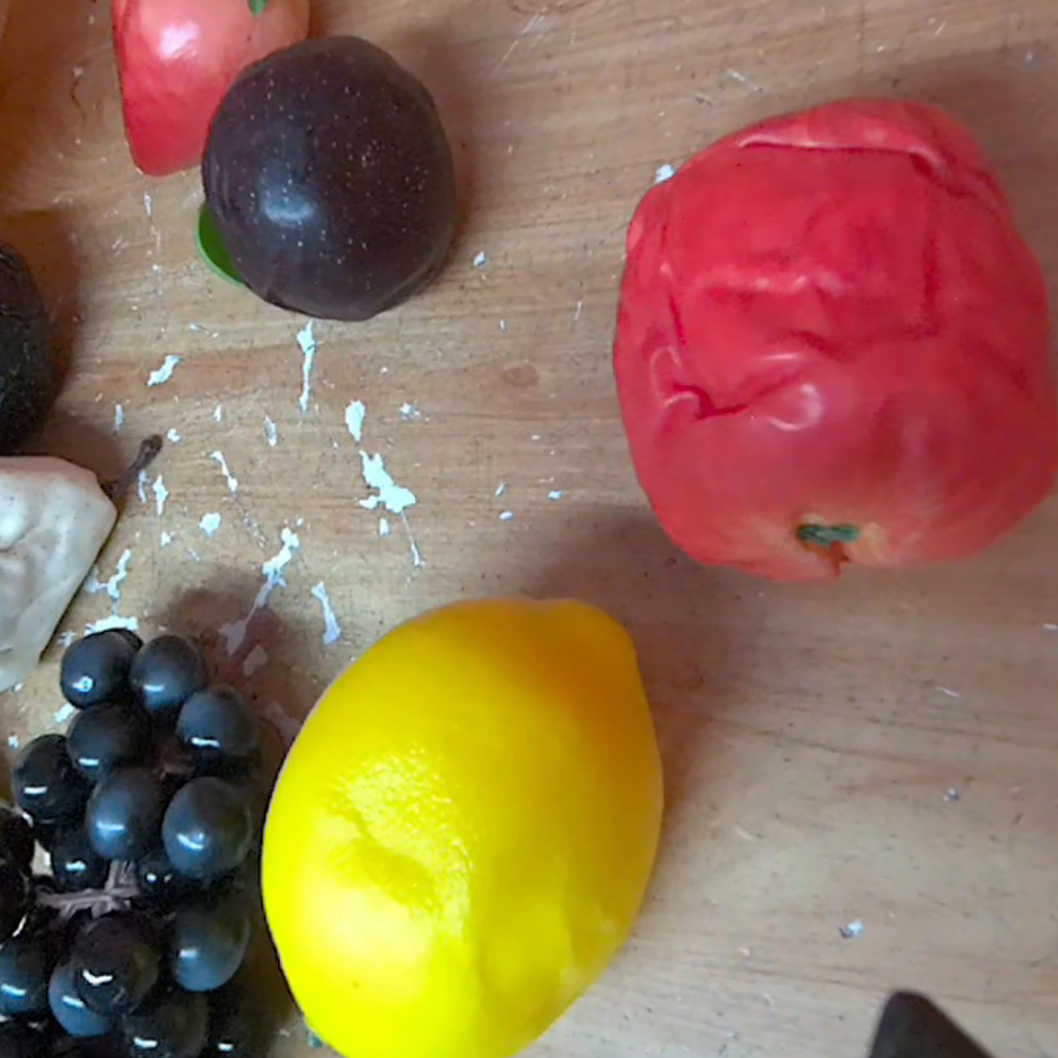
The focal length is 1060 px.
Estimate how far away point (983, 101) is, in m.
0.213
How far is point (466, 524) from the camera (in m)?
0.254
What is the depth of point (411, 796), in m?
0.179
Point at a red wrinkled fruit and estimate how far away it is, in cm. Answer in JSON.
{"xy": [829, 310], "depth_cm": 15.3}
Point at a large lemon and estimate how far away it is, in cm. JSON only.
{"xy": [473, 788], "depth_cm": 17.6}
